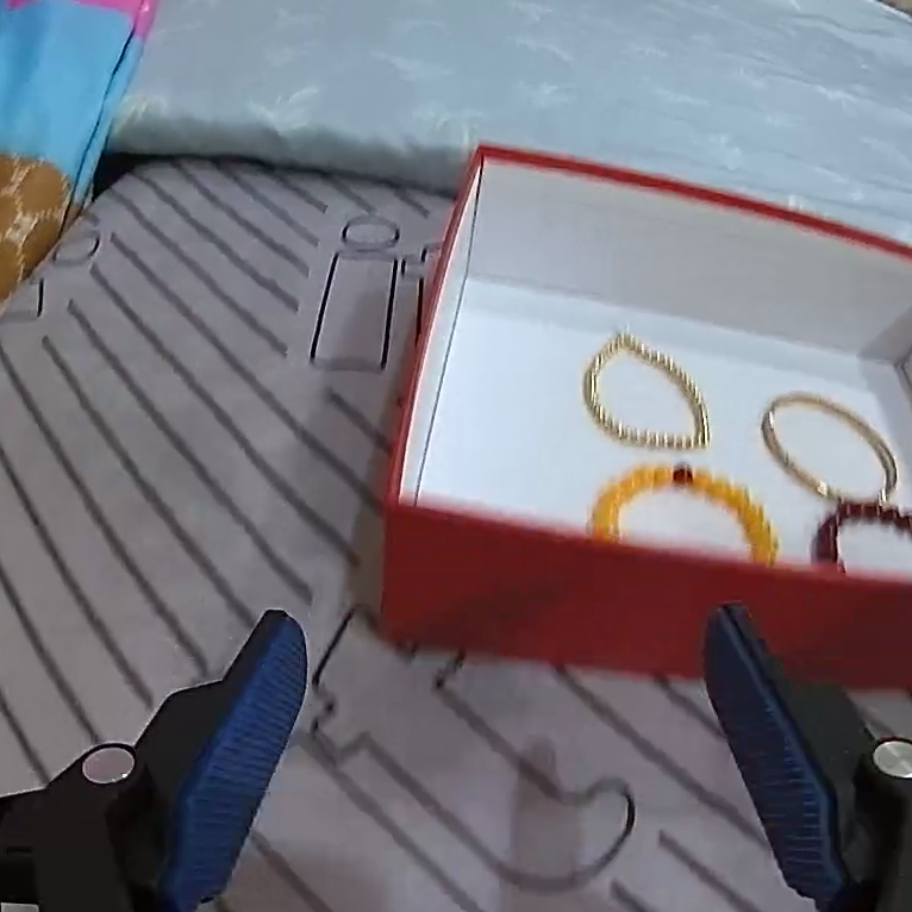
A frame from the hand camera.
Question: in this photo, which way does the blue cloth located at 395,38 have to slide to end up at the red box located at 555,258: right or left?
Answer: Right

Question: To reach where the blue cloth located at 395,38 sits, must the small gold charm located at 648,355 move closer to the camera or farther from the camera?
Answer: Farther

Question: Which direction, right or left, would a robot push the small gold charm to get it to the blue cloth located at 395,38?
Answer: Left

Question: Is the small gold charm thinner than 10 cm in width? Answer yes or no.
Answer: Yes

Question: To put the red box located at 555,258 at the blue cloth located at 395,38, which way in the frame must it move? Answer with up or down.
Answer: Up

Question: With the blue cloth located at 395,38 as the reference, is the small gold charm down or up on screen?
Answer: Down

